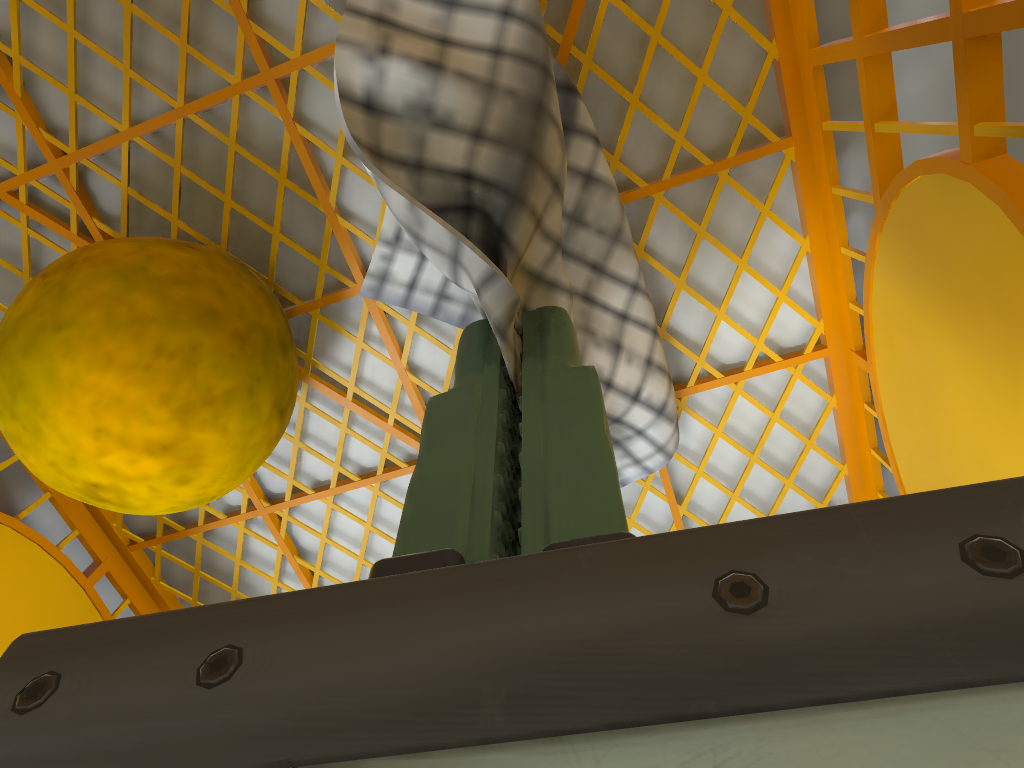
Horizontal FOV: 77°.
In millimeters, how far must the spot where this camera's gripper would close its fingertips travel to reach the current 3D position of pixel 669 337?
60

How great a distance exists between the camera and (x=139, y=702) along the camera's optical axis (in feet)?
0.21

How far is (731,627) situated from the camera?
0.05 metres

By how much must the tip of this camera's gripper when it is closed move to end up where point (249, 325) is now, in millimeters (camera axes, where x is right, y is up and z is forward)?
(-65, 6, 3)

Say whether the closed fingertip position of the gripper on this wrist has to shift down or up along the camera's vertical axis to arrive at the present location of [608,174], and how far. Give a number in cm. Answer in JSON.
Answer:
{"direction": "up", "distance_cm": 4.6}

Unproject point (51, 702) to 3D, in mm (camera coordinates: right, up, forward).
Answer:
(-46, -32, 65)

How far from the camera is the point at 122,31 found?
17.1cm

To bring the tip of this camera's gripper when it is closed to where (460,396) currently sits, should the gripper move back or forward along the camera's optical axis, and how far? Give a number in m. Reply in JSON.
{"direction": "back", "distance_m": 0.032}

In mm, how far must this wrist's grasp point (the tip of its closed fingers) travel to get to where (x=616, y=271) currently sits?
40

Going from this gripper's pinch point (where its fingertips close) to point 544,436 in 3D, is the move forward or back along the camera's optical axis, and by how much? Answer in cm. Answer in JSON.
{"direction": "back", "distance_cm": 4.8}

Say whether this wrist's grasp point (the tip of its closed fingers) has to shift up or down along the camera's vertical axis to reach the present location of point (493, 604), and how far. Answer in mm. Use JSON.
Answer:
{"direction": "down", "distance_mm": 29}

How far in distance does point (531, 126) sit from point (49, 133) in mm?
141

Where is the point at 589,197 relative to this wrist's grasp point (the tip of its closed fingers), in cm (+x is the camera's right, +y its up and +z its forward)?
(1.7, 4.0, 1.3)

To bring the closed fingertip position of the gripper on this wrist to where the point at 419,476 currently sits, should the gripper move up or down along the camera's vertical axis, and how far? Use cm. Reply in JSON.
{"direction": "down", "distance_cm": 2.3}

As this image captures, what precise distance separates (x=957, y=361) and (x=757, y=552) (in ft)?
0.34

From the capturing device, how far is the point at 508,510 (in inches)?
4.08

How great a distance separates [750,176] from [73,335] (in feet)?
0.56

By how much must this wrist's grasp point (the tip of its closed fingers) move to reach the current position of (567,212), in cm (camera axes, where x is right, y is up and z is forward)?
(1.2, 3.6, 1.3)

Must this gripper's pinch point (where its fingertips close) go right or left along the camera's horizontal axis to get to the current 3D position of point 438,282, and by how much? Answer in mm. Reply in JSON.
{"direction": "left", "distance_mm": 24}

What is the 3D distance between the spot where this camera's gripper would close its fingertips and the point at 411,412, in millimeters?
72
